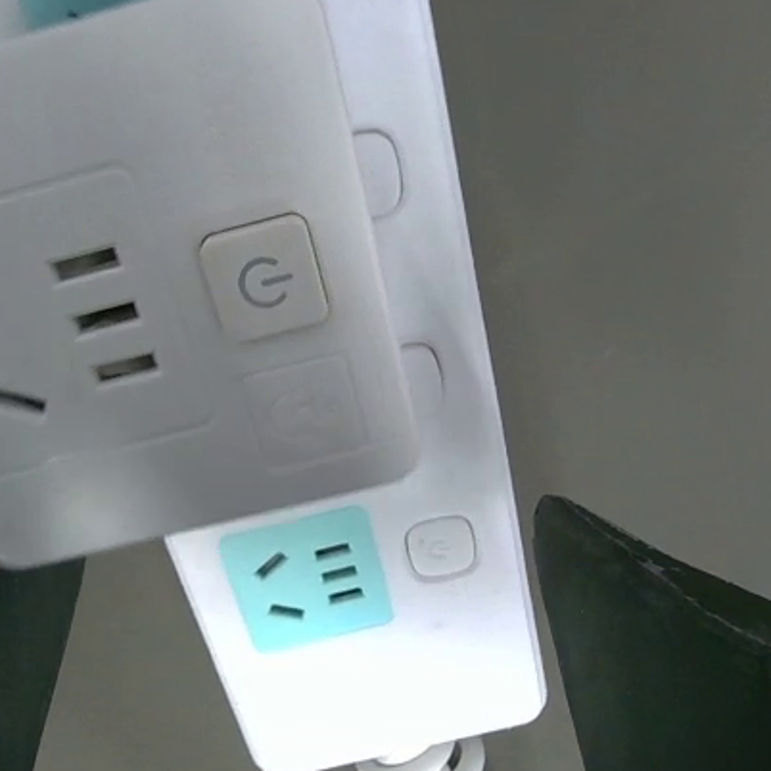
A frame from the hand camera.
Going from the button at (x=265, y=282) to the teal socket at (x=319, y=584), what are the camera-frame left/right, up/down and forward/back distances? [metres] Right 0.005m, down 0.054m, forward 0.087m.
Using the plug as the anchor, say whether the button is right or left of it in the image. Right.
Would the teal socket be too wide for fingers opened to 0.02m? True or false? True.
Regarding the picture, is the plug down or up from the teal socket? Up.
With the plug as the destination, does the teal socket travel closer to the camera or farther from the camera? Closer.
